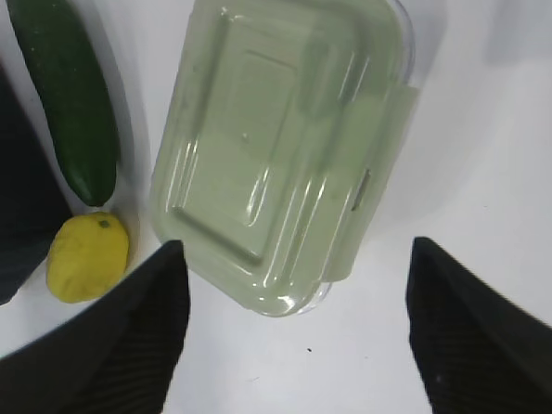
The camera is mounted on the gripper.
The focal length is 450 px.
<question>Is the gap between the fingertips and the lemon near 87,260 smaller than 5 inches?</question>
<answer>Nope</answer>
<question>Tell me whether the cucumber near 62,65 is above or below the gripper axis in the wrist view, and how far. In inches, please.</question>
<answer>0.6 inches up</answer>
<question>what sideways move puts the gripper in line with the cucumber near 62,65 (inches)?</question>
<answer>5.6 inches to the left</answer>
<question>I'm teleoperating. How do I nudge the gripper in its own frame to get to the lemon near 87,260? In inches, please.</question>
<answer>5.0 inches to the left, 3.7 inches down, 5.6 inches forward</answer>
